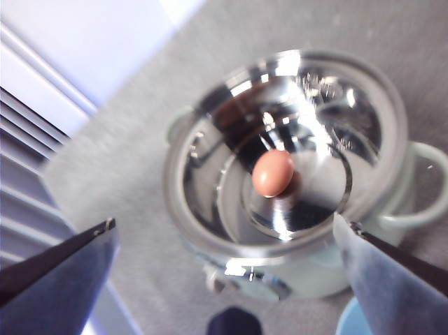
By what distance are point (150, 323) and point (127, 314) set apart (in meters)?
0.021

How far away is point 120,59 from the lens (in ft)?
4.276

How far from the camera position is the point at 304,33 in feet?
1.903

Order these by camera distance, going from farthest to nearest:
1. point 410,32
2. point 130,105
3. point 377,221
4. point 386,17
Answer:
point 130,105, point 386,17, point 410,32, point 377,221

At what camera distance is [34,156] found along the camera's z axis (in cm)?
134.4

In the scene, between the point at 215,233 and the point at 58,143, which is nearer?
the point at 215,233

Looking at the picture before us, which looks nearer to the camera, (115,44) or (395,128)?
(395,128)

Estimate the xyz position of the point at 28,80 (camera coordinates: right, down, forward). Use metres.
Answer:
(-0.749, -0.322, 1.184)

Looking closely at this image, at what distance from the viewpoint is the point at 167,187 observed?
33.3 cm

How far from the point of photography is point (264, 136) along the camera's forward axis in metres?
0.391

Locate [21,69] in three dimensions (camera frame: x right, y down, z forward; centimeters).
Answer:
(-75.9, -35.3, 115.3)

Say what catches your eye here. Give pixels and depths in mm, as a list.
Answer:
- egg (273, 173): 339 mm

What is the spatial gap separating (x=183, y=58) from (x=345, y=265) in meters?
0.698

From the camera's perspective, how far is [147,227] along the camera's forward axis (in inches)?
19.48

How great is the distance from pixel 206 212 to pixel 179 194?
37mm

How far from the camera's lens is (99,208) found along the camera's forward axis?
0.567 m

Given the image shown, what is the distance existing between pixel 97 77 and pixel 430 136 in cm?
126.5

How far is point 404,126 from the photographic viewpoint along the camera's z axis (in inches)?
9.64
